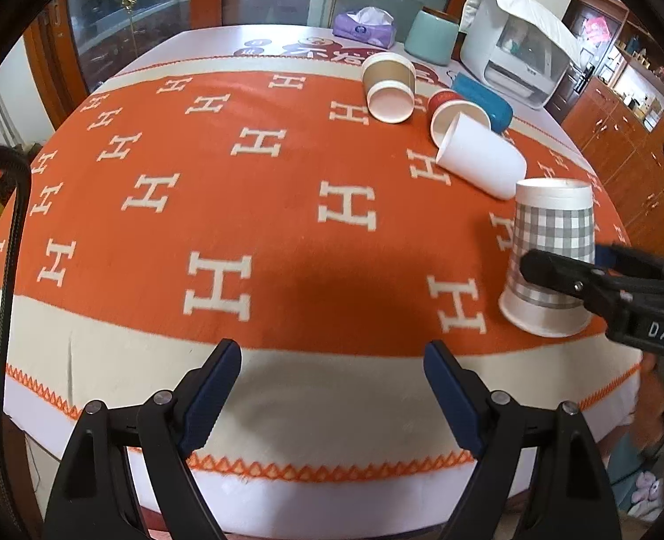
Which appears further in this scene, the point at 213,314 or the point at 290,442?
the point at 213,314

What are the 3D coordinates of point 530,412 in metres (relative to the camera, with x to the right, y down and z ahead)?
(0.065, 0.048, 0.062)

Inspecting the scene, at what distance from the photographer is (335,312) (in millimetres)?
175

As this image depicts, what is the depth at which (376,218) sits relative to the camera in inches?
8.42

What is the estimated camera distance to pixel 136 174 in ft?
0.660

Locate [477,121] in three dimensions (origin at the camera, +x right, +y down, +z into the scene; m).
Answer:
(0.152, -0.154, 0.223)

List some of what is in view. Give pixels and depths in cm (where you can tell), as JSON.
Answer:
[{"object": "brown cup", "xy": [388, 91], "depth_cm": 24.8}, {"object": "red cup", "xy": [451, 114], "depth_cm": 23.6}, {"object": "white cup", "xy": [481, 158], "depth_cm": 22.2}, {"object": "blue cylinder", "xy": [485, 100], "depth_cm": 29.8}, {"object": "white appliance", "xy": [516, 49]}, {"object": "tissue pack", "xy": [365, 25]}]

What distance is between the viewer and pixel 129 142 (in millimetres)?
220

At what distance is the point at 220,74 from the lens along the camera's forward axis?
301 mm

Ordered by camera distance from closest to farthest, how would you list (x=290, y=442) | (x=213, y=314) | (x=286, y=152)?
(x=290, y=442) → (x=213, y=314) → (x=286, y=152)

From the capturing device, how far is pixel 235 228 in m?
0.191

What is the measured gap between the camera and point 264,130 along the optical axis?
0.246m

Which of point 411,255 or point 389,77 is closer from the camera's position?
point 411,255

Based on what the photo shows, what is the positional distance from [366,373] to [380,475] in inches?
2.74

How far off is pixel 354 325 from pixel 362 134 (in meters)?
0.203

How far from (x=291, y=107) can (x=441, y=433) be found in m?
0.346

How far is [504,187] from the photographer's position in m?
0.230

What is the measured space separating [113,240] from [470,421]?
10.07 inches
